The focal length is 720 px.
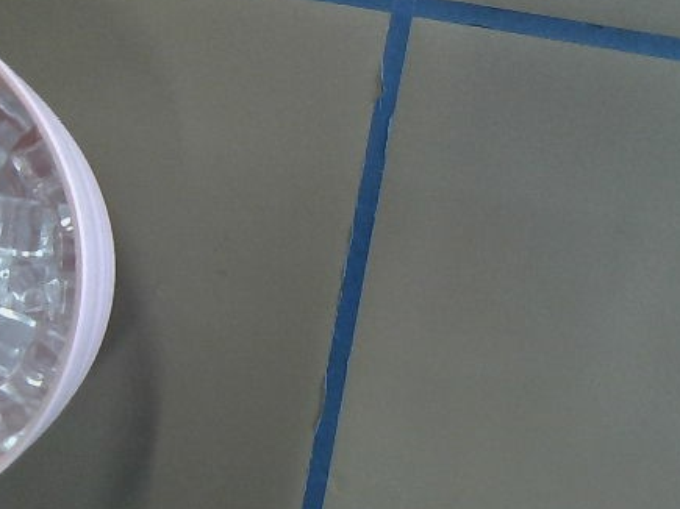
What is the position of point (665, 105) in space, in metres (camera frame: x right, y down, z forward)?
(0.150, -0.069, 0.326)

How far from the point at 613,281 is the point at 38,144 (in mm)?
260

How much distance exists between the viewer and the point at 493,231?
33.6 cm

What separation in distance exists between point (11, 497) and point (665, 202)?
13.59 inches

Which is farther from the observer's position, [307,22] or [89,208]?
[307,22]

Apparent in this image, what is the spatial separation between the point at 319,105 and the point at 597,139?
131mm

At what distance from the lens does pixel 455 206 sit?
338mm

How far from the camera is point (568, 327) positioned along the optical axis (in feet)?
1.085

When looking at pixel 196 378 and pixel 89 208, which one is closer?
pixel 89 208

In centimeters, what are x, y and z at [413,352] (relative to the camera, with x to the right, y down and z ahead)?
(3.5, 4.6, 34.0)

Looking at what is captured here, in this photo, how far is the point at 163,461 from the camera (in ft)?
1.161

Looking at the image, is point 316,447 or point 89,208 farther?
point 316,447

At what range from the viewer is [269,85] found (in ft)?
1.149

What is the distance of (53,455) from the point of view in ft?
1.184

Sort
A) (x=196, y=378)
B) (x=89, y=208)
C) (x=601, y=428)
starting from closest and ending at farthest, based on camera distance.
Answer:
(x=89, y=208) < (x=601, y=428) < (x=196, y=378)

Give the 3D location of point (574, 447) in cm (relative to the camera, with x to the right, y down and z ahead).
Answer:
(11.1, 9.1, 32.9)

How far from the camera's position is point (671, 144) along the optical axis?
32.6 cm

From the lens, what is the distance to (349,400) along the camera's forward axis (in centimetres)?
34.3

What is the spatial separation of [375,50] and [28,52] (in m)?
0.166

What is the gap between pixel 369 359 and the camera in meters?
0.343

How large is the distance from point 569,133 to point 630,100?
3.1 centimetres

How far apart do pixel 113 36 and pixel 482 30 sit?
0.571ft

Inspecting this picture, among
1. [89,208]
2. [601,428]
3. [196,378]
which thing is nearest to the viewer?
[89,208]
